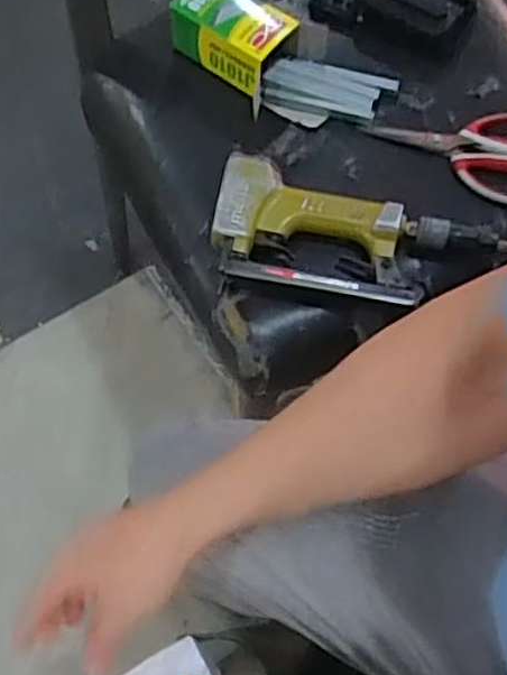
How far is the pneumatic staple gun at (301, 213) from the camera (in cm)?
66.0
